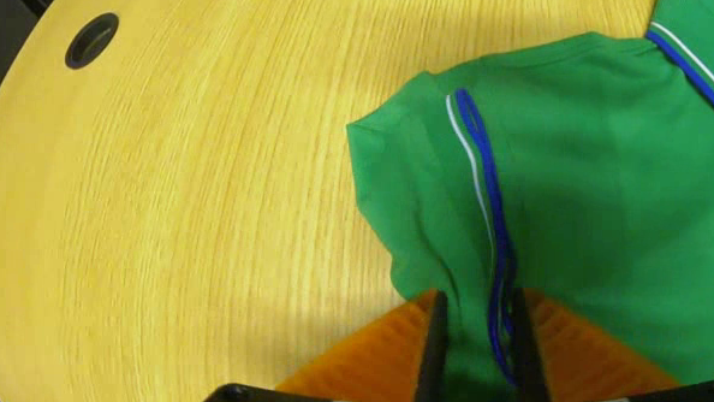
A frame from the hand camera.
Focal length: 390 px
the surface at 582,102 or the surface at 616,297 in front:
The surface at 616,297.
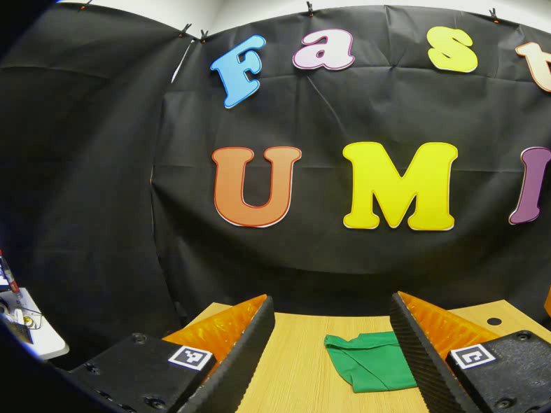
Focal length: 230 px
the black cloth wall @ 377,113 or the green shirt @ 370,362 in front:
The green shirt.
